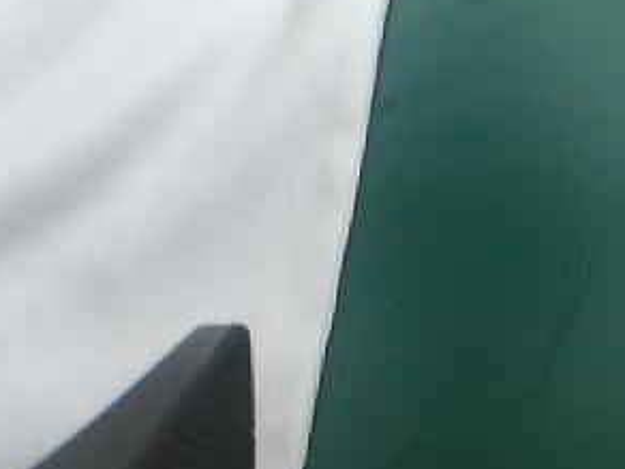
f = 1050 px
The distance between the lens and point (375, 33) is 0.23 metres.
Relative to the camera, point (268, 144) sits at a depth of 0.24 metres.
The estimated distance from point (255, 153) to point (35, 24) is 0.06 metres.
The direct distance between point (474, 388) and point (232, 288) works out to 0.06 metres.
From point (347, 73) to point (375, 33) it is 0.01 metres.
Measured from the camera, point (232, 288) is 0.25 metres away.
